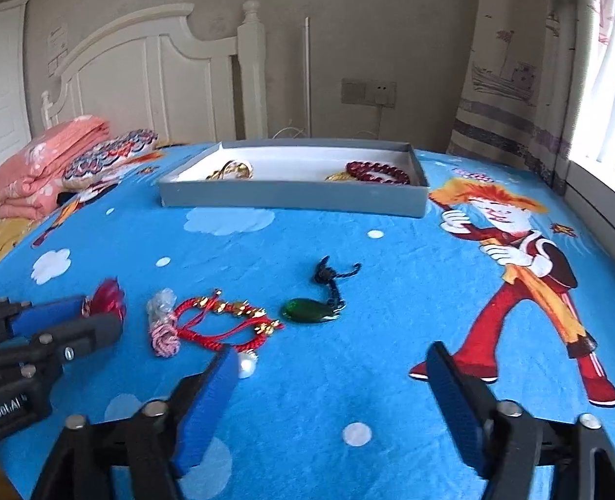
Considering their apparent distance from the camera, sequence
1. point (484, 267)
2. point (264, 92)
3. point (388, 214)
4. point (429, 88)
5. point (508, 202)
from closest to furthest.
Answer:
point (484, 267), point (388, 214), point (508, 202), point (429, 88), point (264, 92)

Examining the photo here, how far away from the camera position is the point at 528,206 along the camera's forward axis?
0.997 feet

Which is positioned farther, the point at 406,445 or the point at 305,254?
the point at 305,254

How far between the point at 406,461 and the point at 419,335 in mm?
76

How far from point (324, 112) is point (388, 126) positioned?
0.717ft

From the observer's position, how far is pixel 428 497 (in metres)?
0.086

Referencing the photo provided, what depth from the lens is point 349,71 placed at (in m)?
0.848

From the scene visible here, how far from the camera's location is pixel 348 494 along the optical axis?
93 mm

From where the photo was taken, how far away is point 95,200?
15.19 inches

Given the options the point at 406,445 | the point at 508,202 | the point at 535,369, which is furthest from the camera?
the point at 508,202

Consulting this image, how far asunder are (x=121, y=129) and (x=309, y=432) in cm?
147.6

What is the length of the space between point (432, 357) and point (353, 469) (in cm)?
6.0

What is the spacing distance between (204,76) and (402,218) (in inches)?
39.54

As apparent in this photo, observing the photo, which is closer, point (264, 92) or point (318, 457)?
point (318, 457)

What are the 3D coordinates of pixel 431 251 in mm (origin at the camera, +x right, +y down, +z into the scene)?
(100, 0, 228)

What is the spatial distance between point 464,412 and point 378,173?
1.085 ft

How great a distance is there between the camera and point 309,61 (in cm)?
79.4

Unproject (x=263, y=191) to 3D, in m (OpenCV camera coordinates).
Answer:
(-0.043, -0.057, 0.290)

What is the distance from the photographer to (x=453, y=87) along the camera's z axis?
0.777 meters

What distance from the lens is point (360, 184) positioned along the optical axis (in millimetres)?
267

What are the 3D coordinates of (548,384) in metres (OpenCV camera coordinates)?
(0.137, 0.075, 0.118)

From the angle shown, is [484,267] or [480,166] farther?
[480,166]

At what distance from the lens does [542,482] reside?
2.93 inches
